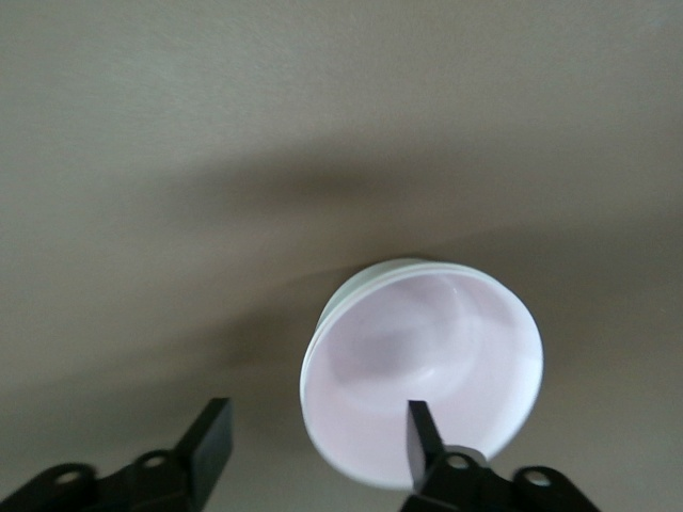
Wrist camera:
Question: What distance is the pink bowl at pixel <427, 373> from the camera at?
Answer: 25.6 centimeters

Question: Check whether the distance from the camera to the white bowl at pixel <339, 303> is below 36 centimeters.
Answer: Yes

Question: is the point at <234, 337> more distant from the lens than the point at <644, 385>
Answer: No

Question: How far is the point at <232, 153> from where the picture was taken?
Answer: 20.0 centimeters

